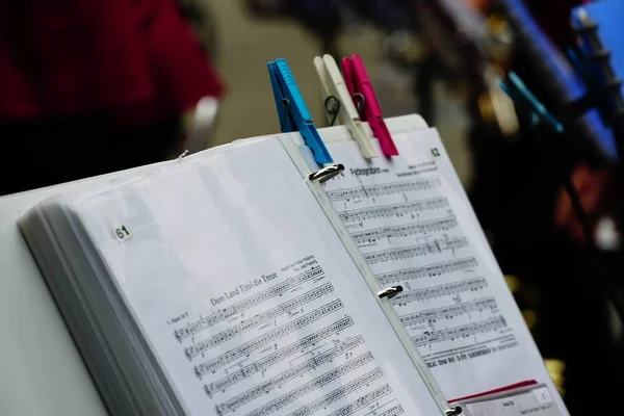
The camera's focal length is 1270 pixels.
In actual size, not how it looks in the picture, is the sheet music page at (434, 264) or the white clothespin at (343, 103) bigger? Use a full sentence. Going by longest dimension, the larger of the sheet music page at (434, 264) and the white clothespin at (343, 103) is the sheet music page.
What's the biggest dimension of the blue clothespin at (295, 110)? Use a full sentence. The length of the blue clothespin at (295, 110) is about 6.8 cm.
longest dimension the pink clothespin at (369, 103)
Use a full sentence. The object referred to as the pink clothespin at (369, 103) is roughly 6.8 cm long.
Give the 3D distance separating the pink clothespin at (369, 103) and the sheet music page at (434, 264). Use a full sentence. The distance separating the pink clothespin at (369, 103) and the sheet music page at (434, 264) is roughly 10.9 cm.
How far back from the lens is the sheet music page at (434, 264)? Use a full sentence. From the look of it, the sheet music page at (434, 264) is 78.5 cm from the camera.
